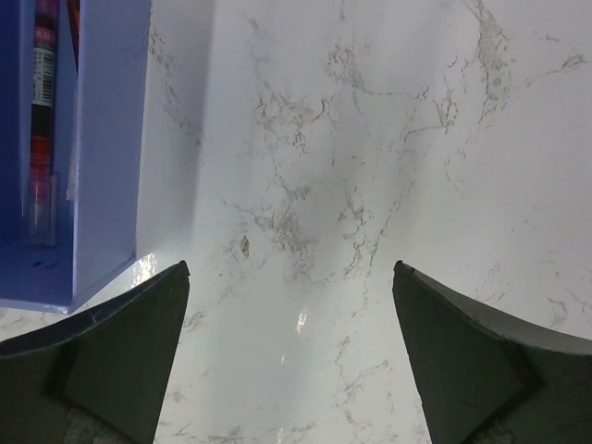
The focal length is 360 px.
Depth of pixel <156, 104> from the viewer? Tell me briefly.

From where the picture was taken, pixel <156, 104> is about 8.4 inches away.

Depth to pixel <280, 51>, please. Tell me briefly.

The range from the camera to pixel <280, 51> is 8.1 inches.

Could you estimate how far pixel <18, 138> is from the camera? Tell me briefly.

The distance from the camera to pixel <18, 138> is 8.3 inches.

